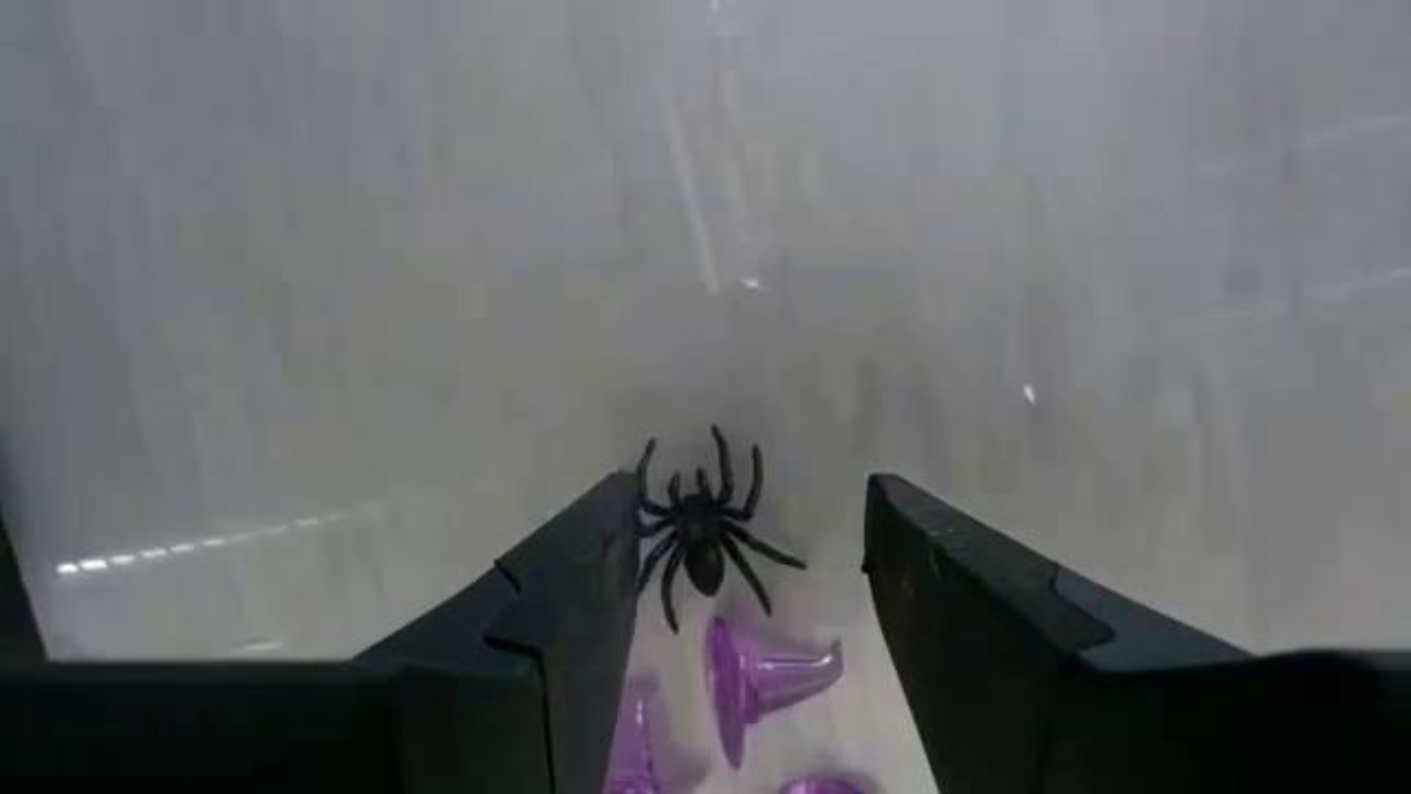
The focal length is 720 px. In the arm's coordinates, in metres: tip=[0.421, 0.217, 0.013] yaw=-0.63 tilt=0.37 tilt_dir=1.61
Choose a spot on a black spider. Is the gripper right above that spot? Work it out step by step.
Black spider: at (697, 517)
Spot straight below the gripper: (780, 502)
Error right in the image ≈ -0.013 m
Error up in the image ≈ -0.002 m
Image right, in the arm's axes = (cos(yaw), sin(yaw)) = (cos(-0.63), sin(-0.63)) = (0.808, -0.589)
Image up, in the arm's axes = (-sin(yaw), cos(yaw)) = (0.589, 0.808)
Move = error right × image right + error up × image up = -0.013 × (0.808, -0.589) + (-0.002) × (0.589, 0.808) = (-0.012, 0.006) m
Goal = tip + move = (0.421, 0.217) + (-0.012, 0.006) = (0.409, 0.223) m
Length of the move = √((-0.012)² + 0.006²) = 0.013 m
Lined up (within 0.02 m)? 0.013 < 0.02, so yes
